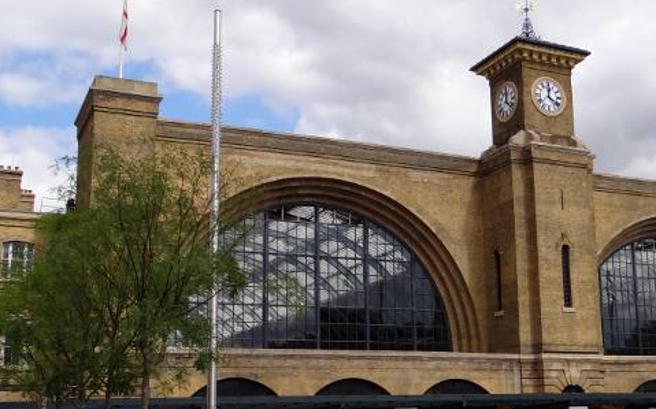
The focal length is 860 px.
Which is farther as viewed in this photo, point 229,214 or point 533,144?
point 533,144

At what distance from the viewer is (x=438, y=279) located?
1719 inches

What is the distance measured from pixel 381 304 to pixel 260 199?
8.24 metres

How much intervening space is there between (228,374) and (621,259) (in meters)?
25.1

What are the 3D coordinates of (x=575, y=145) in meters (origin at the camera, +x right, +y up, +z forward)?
(12.96, 3.09, 44.53)

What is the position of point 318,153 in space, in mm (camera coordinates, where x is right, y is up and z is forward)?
(-436, 2393, 41214)

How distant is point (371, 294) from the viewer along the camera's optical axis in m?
42.5

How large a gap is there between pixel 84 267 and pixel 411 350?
25844 mm

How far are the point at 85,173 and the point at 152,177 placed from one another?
25.6 ft

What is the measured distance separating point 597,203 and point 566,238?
591 centimetres

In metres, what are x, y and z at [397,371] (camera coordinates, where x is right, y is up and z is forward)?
(3.05, -7.30, 37.30)

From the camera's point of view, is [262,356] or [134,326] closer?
[134,326]

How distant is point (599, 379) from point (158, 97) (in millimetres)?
24306

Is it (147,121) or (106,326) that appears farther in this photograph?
(147,121)

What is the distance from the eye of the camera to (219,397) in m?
32.8

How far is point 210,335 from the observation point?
18.2m

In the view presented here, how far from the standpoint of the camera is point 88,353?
20508mm

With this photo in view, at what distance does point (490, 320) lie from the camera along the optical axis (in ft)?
140

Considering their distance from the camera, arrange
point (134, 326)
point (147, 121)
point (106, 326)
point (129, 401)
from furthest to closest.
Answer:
point (147, 121) > point (129, 401) > point (106, 326) > point (134, 326)

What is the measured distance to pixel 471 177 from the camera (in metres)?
44.7

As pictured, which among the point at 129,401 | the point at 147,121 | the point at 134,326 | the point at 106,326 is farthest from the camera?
the point at 147,121

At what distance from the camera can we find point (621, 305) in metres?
47.0

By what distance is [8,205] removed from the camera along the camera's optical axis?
47.5 m
